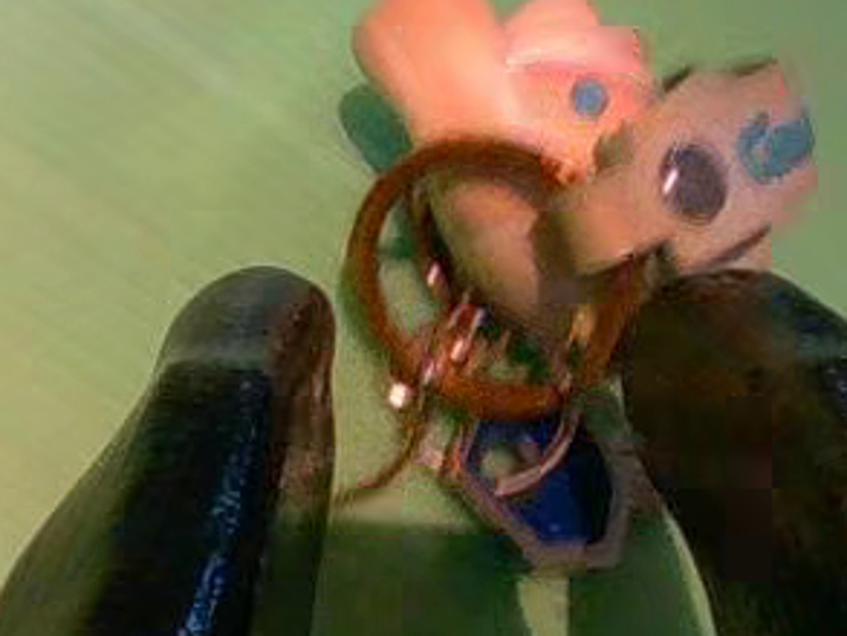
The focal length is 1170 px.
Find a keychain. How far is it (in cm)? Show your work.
Position in the image: (565, 183)
Edge pixels: (449, 486), (613, 26)
Size in pixels = √((613 − 449)² + (486 − 26)²) = 488 px
Physical size ≈ 4.8 cm
Distance = focal length × physical size ÷ size in pixels = 1170 × 4.8 ÷ 488 = 11.5 cm
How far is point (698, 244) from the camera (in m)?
0.10
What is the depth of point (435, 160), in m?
0.11
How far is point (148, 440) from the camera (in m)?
0.08
